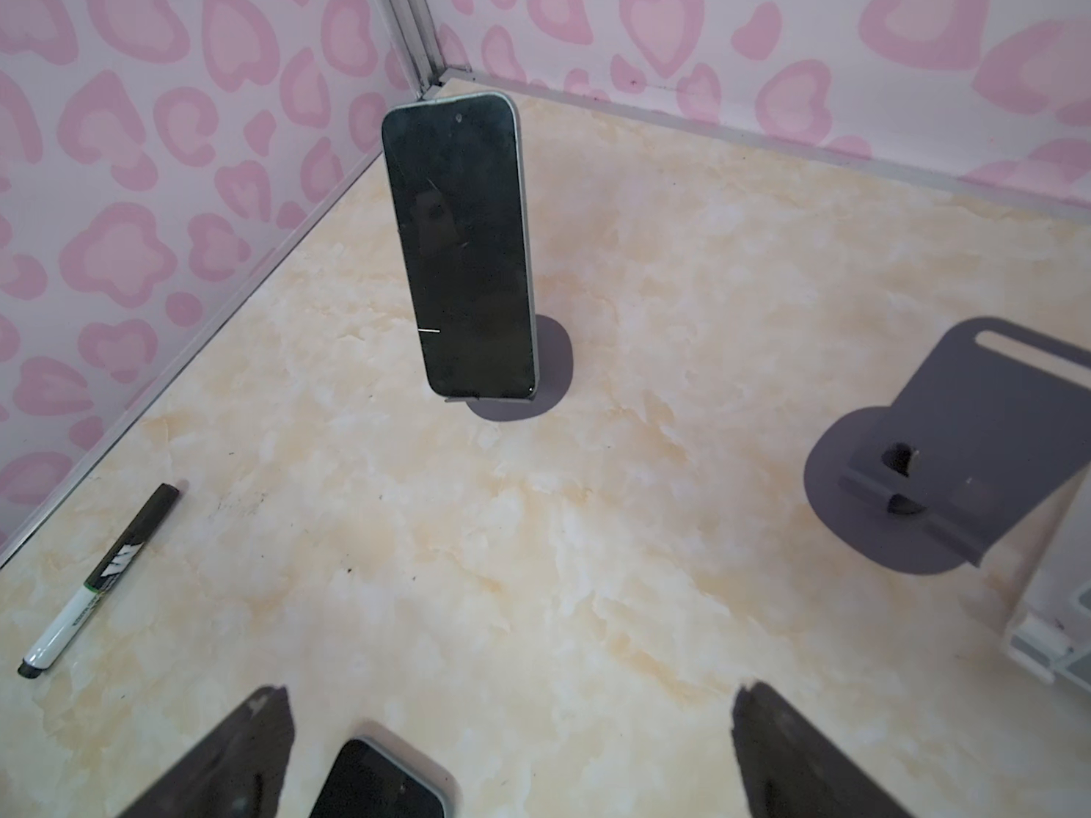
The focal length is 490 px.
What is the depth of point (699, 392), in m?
0.313
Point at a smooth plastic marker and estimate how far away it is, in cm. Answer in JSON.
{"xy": [156, 508], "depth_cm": 37.2}
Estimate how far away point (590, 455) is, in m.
0.314
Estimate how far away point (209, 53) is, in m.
0.435
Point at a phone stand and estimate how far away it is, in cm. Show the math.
Position in the image: (929, 472)
Opposite edges: (848, 544), (1072, 345)
Size in the image = √((1072 − 848)² + (544 − 345)²) = 300 px
True size ≈ 12.3 cm
Depth = focal length × true size / size in the image = 490 × 12.3 / 300 = 20.1 cm
